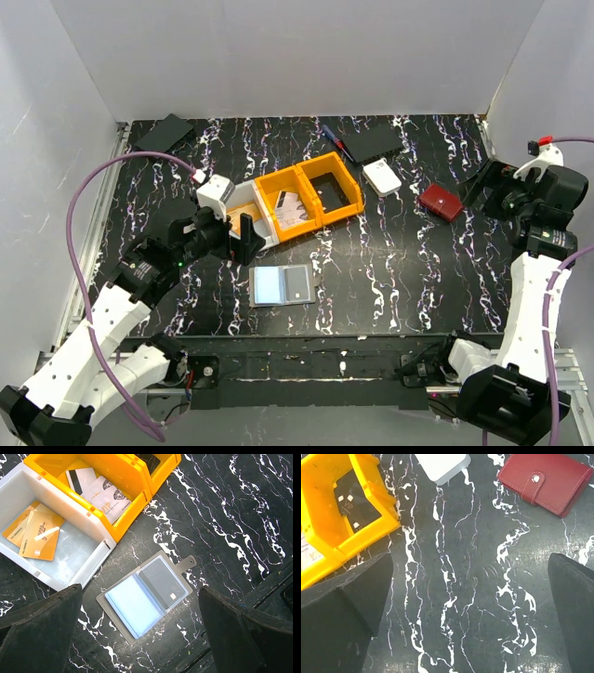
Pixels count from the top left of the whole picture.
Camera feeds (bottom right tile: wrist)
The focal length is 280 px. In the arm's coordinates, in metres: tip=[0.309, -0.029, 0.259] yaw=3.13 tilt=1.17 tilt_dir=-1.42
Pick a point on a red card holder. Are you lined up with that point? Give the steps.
Red card holder: at (545, 476)
Spot straight below the gripper: (537, 582)
Error right in the picture ≈ 0.023 m
Error up in the picture ≈ 0.134 m
Picture right, in the arm's axes = (cos(yaw), sin(yaw)) = (cos(3.13), sin(3.13)) = (-1.000, 0.012)
Picture up, in the arm's axes = (-sin(yaw), cos(yaw)) = (-0.012, -1.000)
Move = error right × picture right + error up × picture up = 0.023 × (-1.000, 0.012) + 0.134 × (-0.012, -1.000) = (-0.025, -0.134) m
Target = tip + move = (0.309, -0.029) + (-0.025, -0.134) = (0.284, -0.163) m
Length of the move = √((-0.025)² + (-0.134)²) = 0.136 m
Lined up (within 0.02 m)? 0.136 ≥ 0.02, so no
